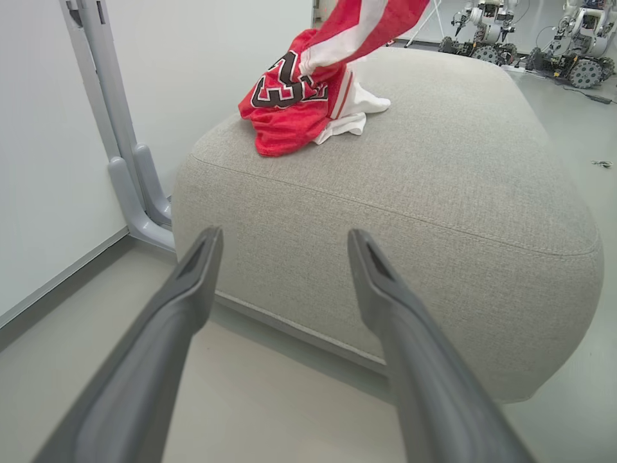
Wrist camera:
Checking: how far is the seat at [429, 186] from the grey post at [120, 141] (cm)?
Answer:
They're about 58.0 cm apart.
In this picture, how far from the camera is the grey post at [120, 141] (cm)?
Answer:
Looks like 59.3 cm.
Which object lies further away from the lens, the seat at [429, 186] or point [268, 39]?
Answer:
Point [268, 39] is the more distant one.
